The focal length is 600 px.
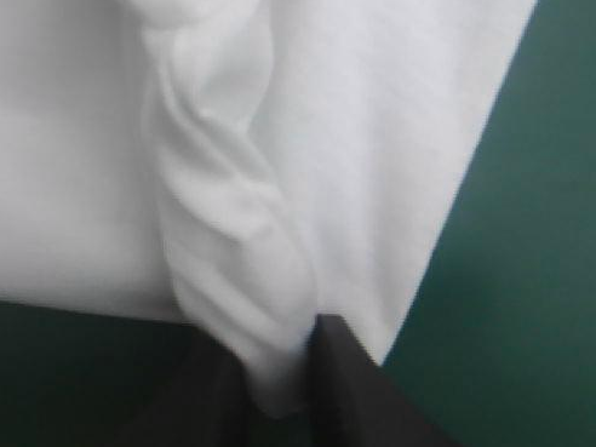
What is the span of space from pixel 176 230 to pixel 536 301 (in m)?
0.074

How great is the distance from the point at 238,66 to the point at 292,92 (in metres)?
0.011

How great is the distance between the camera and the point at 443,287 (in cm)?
12.3

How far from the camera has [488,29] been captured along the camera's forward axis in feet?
0.366

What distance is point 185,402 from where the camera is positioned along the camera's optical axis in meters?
0.086

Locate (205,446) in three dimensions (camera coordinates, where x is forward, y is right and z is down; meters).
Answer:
(0.075, -0.011, 0.027)

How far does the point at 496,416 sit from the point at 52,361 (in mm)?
92

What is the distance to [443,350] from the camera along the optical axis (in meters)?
0.126

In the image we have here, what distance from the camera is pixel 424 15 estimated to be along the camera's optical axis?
0.110m

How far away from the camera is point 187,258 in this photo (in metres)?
0.105

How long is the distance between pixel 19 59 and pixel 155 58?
0.087 feet

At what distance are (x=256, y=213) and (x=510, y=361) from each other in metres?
0.064

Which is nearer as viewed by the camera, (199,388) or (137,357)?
(199,388)

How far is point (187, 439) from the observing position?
7.7 centimetres

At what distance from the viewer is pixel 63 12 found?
0.335 ft

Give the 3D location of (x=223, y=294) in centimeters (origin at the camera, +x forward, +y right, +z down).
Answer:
(10.6, -1.3, 1.3)

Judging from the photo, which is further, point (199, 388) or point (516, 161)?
point (516, 161)

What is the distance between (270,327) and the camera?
4.27 inches

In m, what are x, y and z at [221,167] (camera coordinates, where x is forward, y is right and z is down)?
(0.103, -0.013, -0.010)

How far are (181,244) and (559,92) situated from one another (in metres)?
0.077
